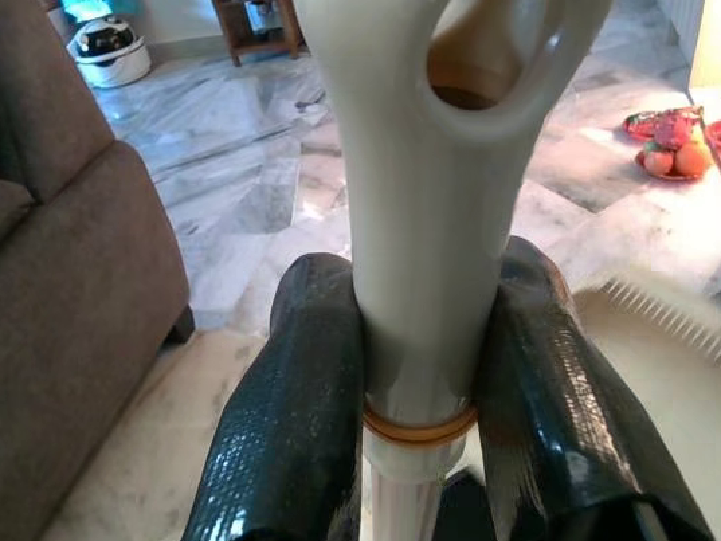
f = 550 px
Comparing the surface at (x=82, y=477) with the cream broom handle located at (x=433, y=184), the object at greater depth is the surface at (x=82, y=477).
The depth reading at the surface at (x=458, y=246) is 68 mm.
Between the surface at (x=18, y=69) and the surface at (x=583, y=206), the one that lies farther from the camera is the surface at (x=583, y=206).
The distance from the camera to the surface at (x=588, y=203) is 1261 mm.
